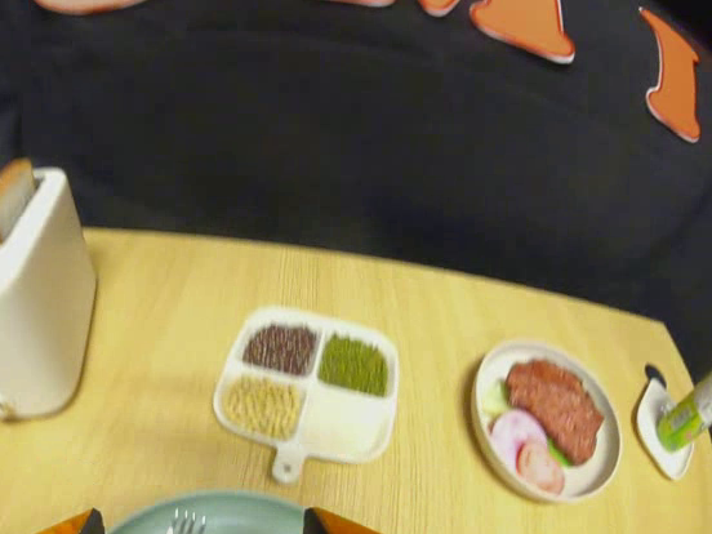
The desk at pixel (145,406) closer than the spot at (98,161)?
yes
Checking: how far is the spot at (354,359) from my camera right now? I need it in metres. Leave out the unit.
0.427
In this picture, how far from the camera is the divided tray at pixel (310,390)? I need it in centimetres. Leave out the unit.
37.3
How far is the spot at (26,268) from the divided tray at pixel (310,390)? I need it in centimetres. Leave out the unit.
27.1
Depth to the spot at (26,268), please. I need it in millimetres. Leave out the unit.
226
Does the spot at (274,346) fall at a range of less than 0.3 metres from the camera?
no
